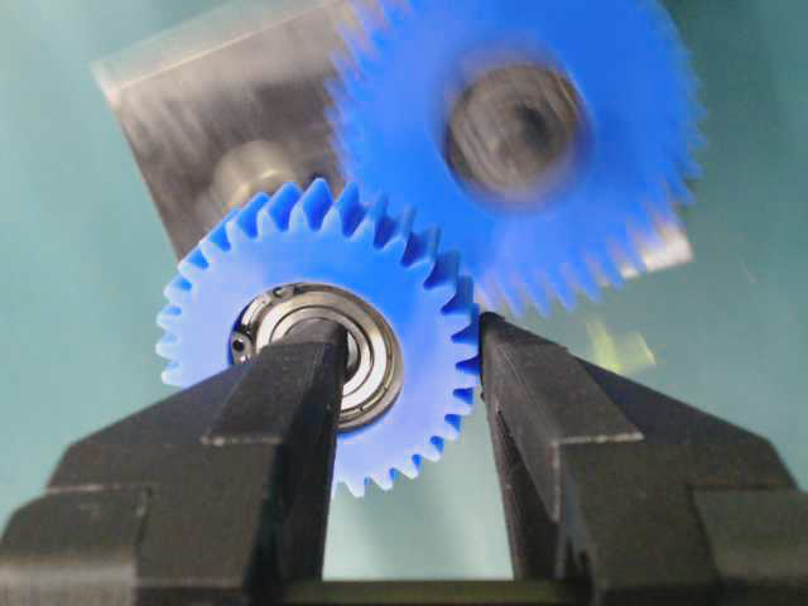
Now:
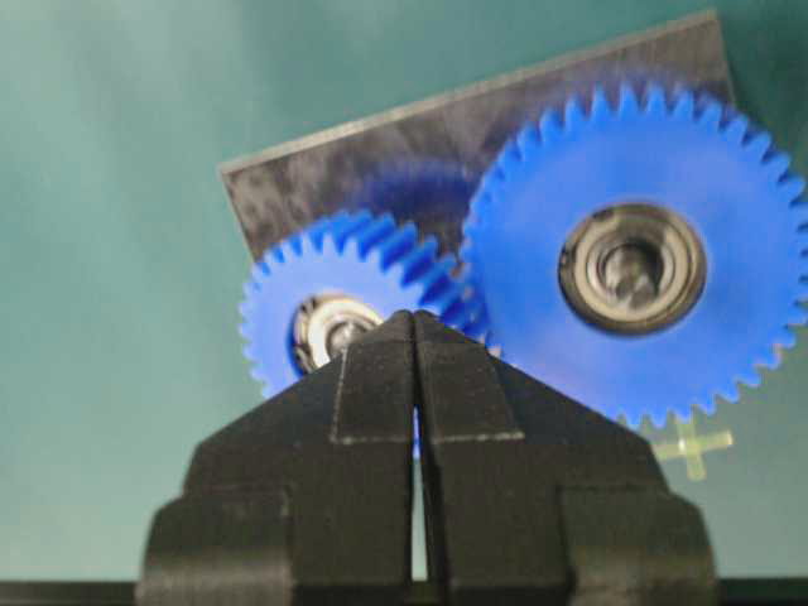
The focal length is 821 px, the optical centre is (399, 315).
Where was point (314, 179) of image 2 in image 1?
[204, 91]
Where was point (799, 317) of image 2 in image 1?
[686, 169]
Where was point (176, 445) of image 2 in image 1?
[87, 401]
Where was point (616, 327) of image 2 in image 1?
[506, 197]
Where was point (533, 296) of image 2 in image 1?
[419, 170]
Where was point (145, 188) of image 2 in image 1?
[38, 124]
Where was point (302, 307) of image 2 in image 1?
moved
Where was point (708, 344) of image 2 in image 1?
[599, 207]
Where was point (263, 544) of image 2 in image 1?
on the gripper
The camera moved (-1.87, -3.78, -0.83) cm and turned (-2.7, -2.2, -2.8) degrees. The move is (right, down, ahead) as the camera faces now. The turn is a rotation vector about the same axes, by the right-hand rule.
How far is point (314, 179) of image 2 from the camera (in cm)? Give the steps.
Same point in image 1: (204, 91)
Lens distortion: small
Without the rotation = (204, 91) rotated by (2.7, 2.2, 2.8) degrees = (247, 42)
Shift in y = 42 - 179 = -137 px
Pixels from centre = 42 - 315 = -273 px
Depth = (focal length * move down - pixels from centre * move ahead) / shift = (821 * (-3.78) - (-273) * (-0.83)) / (-137) = (-3103.38 - 226.59) / (-137) = -3329.97 / (-137) = 24.3 cm
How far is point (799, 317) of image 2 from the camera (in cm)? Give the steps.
Same point in image 1: (686, 169)
Lens distortion: small
Without the rotation = (686, 169) rotated by (2.7, 2.2, 2.8) degrees = (733, 142)
Shift in y = 142 - 317 = -175 px
Pixels from centre = 142 - 315 = -173 px
Depth = (focal length * move down - pixels from centre * move ahead) / shift = (821 * (-3.78) - (-173) * (-0.83)) / (-175) = (-3103.38 - 143.59) / (-175) = -3246.97 / (-175) = 18.6 cm
